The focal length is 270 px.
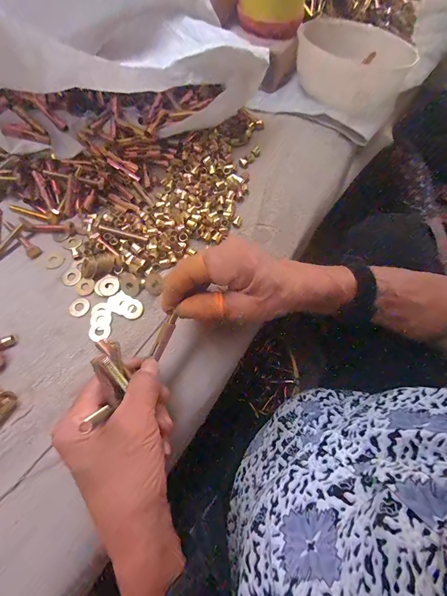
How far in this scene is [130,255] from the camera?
0.949 feet

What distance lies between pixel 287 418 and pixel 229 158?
1.072ft

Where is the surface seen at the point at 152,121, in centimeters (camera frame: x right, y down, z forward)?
(-8.9, -22.3, 34.4)

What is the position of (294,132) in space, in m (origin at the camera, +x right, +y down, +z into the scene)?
(0.099, -0.230, 0.381)

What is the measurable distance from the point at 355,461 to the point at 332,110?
0.417 metres

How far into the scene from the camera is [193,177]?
33.6 cm

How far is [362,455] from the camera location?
221mm

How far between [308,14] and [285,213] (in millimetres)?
333

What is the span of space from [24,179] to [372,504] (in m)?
0.444

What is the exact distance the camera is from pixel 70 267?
299mm

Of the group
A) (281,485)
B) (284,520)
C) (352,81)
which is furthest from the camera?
(352,81)

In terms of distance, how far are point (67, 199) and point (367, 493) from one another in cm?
39.9

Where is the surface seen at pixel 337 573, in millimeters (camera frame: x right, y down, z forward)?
(69, 167, 165)

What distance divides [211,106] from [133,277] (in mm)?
257

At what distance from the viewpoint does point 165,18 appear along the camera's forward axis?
1.000ft

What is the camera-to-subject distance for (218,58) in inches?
11.08

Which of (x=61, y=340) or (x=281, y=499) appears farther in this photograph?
(x=61, y=340)

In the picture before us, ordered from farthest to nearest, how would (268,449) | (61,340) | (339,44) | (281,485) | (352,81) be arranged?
(339,44)
(352,81)
(268,449)
(61,340)
(281,485)

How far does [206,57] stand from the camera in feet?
0.898

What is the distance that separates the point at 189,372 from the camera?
270mm

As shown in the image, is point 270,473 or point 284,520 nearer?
point 284,520

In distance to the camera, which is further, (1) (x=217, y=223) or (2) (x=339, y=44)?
(2) (x=339, y=44)

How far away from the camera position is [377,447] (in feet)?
0.715
